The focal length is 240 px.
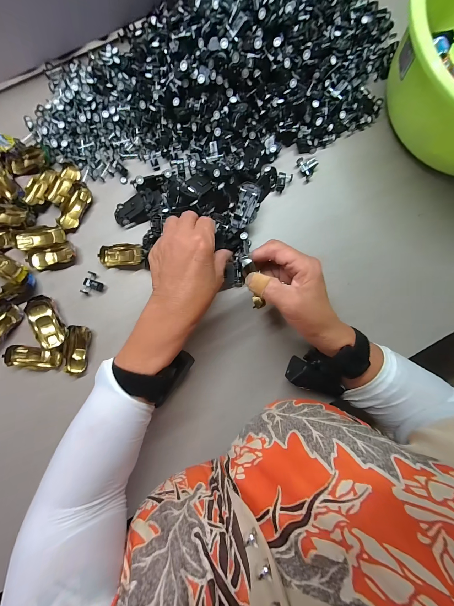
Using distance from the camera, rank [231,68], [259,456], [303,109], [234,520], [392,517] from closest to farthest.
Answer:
1. [392,517]
2. [234,520]
3. [259,456]
4. [231,68]
5. [303,109]

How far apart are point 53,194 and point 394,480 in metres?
0.485

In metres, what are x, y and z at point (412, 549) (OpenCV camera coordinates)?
(0.107, 0.143, 0.140)

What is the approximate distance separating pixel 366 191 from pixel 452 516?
0.399m

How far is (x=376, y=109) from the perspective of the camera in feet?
1.215

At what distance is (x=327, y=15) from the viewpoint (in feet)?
1.114

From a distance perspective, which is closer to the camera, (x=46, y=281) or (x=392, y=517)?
(x=392, y=517)

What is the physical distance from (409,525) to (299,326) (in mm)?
152

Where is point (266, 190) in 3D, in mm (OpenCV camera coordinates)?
(58, -164, 354)

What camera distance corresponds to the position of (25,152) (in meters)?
0.350

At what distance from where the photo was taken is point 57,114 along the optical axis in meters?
0.335

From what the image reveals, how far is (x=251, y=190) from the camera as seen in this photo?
325 mm

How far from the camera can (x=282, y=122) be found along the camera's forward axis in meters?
0.356

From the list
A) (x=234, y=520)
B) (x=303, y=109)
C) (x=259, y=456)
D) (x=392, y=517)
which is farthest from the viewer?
(x=303, y=109)

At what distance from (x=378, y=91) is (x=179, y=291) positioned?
45.8 cm

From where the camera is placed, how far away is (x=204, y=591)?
6.20 inches

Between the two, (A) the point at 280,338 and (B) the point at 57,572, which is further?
(A) the point at 280,338

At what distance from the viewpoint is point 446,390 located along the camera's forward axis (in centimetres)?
29.5

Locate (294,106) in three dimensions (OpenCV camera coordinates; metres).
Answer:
(0.096, -0.280, 0.345)

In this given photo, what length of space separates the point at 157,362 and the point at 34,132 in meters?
0.386

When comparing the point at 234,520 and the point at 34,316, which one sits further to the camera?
the point at 34,316

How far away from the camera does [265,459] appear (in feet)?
0.721

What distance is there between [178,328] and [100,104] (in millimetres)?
346
